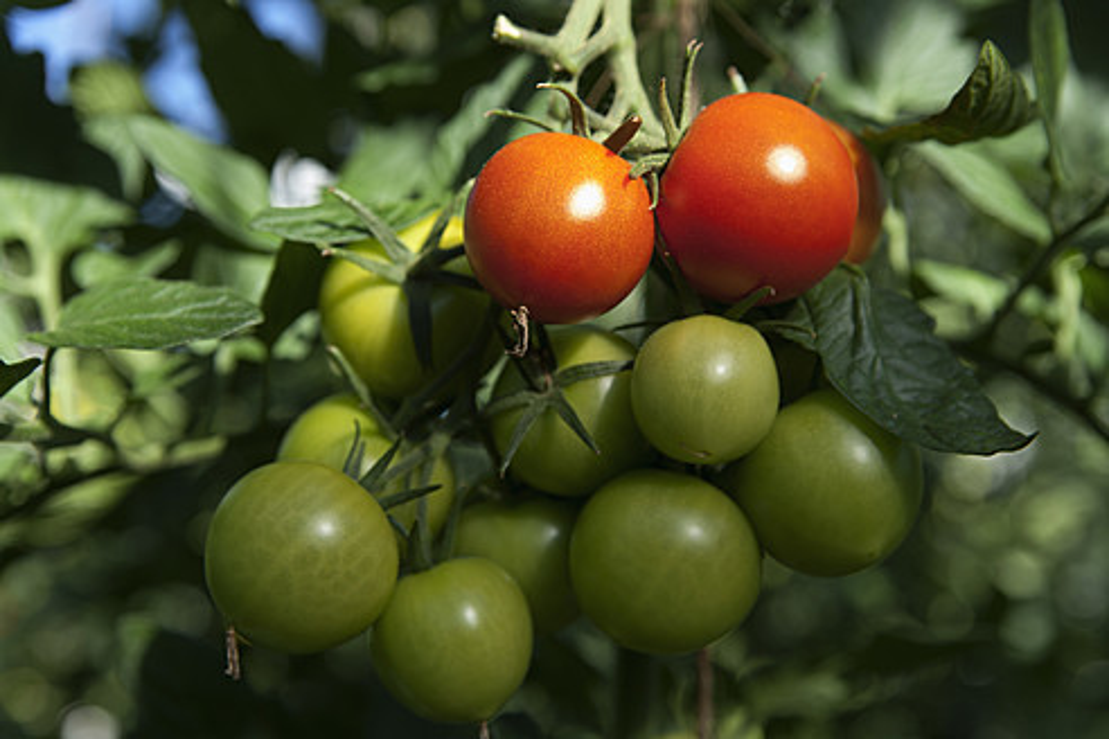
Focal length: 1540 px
- Range to the tomato cluster?
(A) 22 in
(B) 10 in
- B
- Please tell me the depth of the unripe green tomato seen at x=828, y=487 as seen from the camera.
(A) 10 in
(B) 19 in
- A
- Checking: how far is the green leaf seen at x=898, y=368 from my camera right now?
(A) 17 in
(B) 28 in
(C) 10 in
- C
- I'd like the distance from the camera to the ripe red tomato seen at x=758, y=199.
(A) 10 in
(B) 17 in
(C) 6 in
- A
- How far off is the spot at pixel x=386, y=343 from whoever took this picture?
(A) 11 in
(B) 6 in
- A
